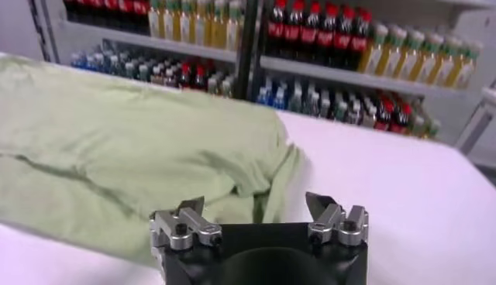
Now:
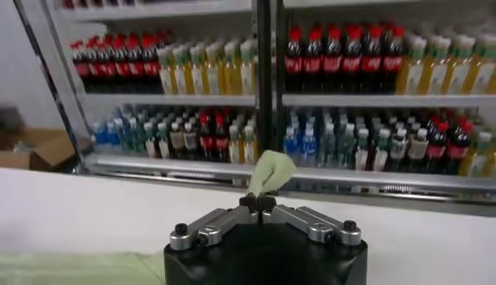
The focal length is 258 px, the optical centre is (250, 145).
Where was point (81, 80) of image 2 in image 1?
[64, 5]
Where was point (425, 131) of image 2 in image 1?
[375, 109]
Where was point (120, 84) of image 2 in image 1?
[106, 17]
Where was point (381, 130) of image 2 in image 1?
[341, 103]
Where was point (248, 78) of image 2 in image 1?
[233, 35]
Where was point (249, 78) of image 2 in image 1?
[234, 35]
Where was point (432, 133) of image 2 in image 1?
[381, 112]
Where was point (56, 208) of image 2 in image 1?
[62, 85]
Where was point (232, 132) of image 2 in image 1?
[210, 84]
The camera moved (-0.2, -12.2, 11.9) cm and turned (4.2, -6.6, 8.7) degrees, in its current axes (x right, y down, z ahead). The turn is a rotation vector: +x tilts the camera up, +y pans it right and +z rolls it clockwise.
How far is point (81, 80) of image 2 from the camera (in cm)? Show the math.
Same point in image 1: (64, 5)
Lens distortion: small
Corrected for the turn = (64, 5) rotated by (-4.2, 6.6, -8.7) degrees = (95, 62)
Shift in y = 62 - 80 = -18 px
Pixels from centre = 62 - 145 = -83 px
Depth = (focal length × move down - pixels from centre × move ahead) / shift = (258 × (-12.2) - (-83) × 11.9) / (-18) = (-3147.6 - (-987.7)) / (-18) = -2159.9 / (-18) = 120.0 cm
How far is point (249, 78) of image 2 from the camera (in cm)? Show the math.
Same point in image 1: (234, 35)
Lens distortion: small
Corrected for the turn = (234, 35) rotated by (-4.2, 6.6, -8.7) degrees = (249, 58)
Shift in y = 58 - 78 = -20 px
Pixels from centre = 58 - 145 = -87 px
Depth = (focal length × move down - pixels from centre × move ahead) / shift = (258 × (-12.2) - (-87) × 11.9) / (-20) = (-3147.6 - (-1035.3)) / (-20) = -2112.3 / (-20) = 105.6 cm
